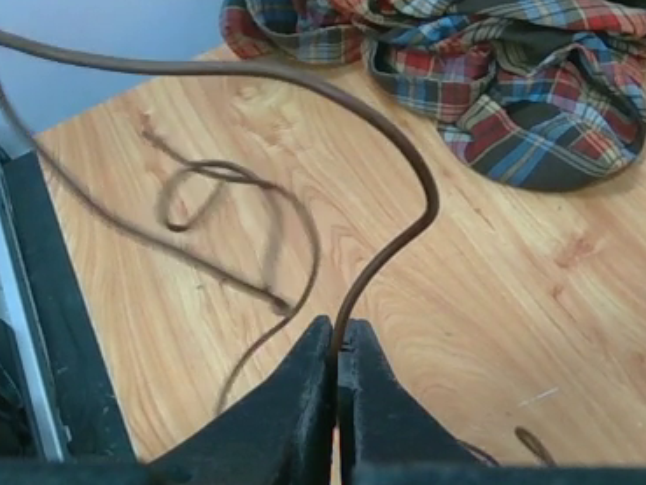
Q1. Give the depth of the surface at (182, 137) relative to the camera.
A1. 22.6 in

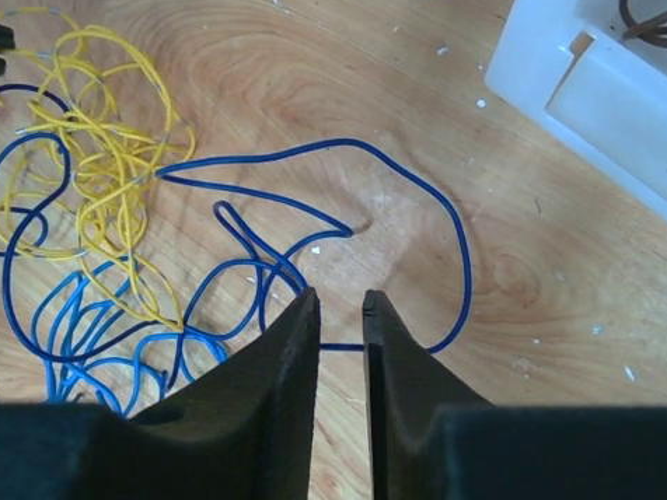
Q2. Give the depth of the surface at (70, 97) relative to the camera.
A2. 8.6 in

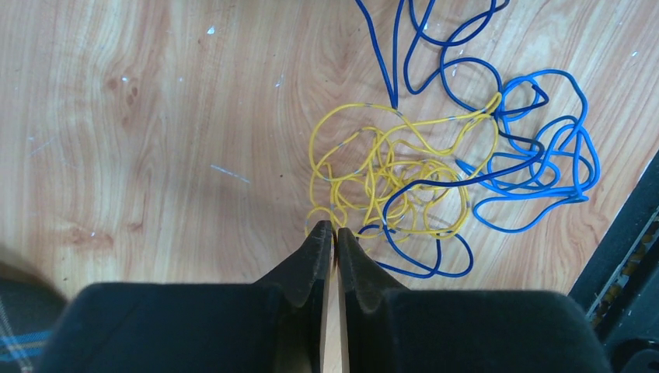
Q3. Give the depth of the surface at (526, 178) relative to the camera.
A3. 7.1 in

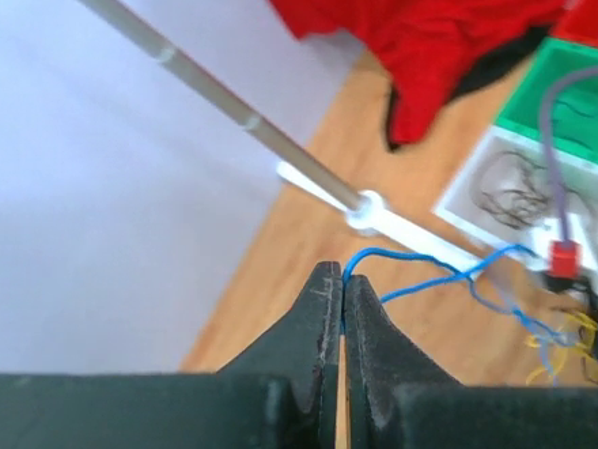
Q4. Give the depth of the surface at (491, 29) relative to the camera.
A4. 29.9 in

